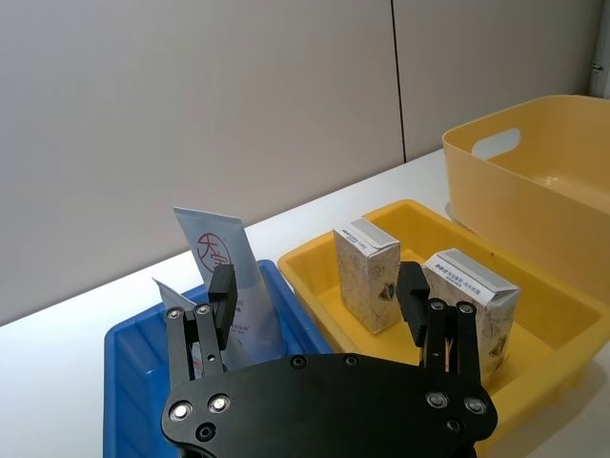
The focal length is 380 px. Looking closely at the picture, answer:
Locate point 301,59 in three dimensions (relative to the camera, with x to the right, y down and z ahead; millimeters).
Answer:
(-4, -242, 532)

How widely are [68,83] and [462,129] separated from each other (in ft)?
1.559

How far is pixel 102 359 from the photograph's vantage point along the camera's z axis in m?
0.418

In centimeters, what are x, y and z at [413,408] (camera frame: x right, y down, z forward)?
(3.2, 5.2, 10.8)

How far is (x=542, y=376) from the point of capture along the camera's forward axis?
240 mm

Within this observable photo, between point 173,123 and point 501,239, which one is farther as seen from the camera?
point 173,123

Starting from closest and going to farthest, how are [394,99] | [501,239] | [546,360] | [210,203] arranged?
[546,360]
[501,239]
[210,203]
[394,99]

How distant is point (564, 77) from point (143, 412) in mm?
919

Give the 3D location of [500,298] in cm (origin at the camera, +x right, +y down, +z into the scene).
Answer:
(12.8, 4.4, 24.3)

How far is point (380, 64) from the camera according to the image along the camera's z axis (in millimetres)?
586

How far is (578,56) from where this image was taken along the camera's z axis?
2.412 feet

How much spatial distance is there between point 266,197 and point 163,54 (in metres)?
0.247

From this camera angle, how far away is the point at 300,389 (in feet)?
0.377

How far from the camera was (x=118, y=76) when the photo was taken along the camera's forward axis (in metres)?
0.445

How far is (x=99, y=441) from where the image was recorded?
0.339m

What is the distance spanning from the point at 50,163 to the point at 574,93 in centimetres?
96.0

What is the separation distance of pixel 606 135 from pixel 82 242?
2.225ft

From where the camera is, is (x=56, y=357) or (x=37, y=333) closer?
(x=56, y=357)

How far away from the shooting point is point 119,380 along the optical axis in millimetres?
319

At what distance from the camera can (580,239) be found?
0.311 meters

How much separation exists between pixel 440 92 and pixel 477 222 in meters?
0.320

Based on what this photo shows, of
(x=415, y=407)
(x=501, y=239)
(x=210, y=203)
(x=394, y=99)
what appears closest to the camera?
(x=415, y=407)

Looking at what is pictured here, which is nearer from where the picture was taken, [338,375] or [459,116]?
[338,375]
